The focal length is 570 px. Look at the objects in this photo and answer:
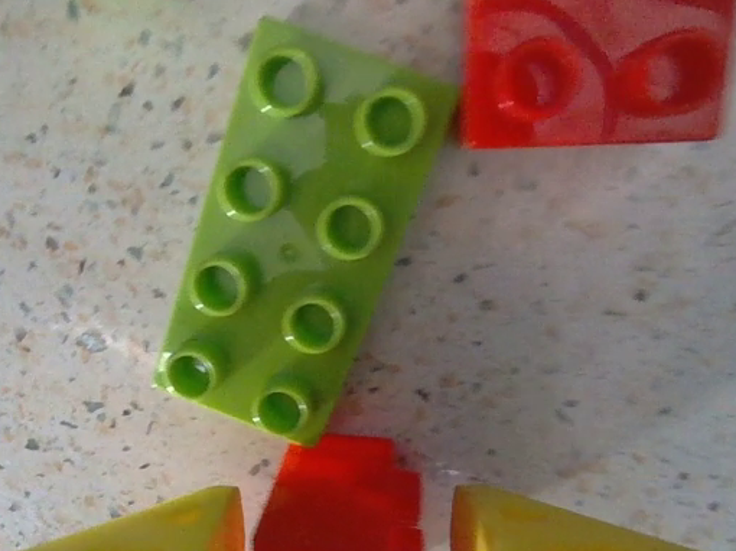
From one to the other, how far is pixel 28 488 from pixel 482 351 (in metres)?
0.100

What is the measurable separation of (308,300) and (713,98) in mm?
58

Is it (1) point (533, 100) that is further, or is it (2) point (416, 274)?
(2) point (416, 274)

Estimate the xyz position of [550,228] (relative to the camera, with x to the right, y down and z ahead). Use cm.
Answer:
(3.0, -0.8, 9.6)

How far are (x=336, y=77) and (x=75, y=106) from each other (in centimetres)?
4.9

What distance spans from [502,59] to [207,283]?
5.3cm

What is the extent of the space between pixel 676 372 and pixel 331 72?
76 millimetres

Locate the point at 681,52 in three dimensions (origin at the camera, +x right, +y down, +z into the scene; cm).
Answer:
(3.7, -2.6, 6.9)

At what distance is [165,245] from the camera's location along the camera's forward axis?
10.1 centimetres

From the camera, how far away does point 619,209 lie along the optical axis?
0.094 metres

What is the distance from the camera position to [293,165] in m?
0.085

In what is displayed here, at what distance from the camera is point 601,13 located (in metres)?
0.070

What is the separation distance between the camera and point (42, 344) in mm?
107

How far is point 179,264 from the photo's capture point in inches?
4.00

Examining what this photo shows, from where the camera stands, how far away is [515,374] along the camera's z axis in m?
0.101

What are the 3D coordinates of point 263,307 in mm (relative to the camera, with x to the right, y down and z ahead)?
(-17, 5, 90)

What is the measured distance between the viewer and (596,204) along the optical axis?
9.4 cm

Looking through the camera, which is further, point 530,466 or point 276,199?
point 530,466

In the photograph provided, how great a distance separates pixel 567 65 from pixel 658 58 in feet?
0.034

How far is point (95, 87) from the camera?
0.315 ft
